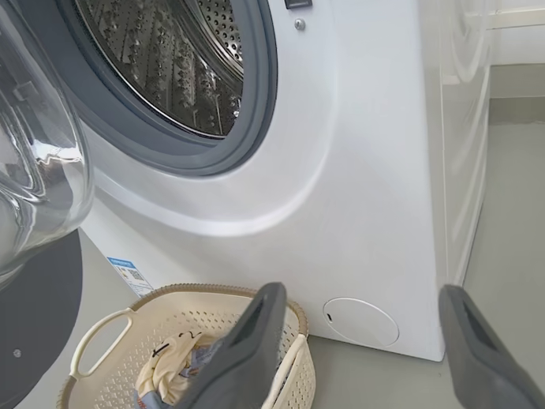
Tell me how far into the scene the basket at (192, 291) sits, measured from the camera. (in cm) 56
Could you check if the point at (140, 204) is closer to the camera than 100 centimetres? yes
Report the point-to-point distance between the basket at (192, 291) and the point at (458, 106). (in cm) 41
depth check: the point at (149, 279) vs the point at (528, 53), which is farther point at (528, 53)
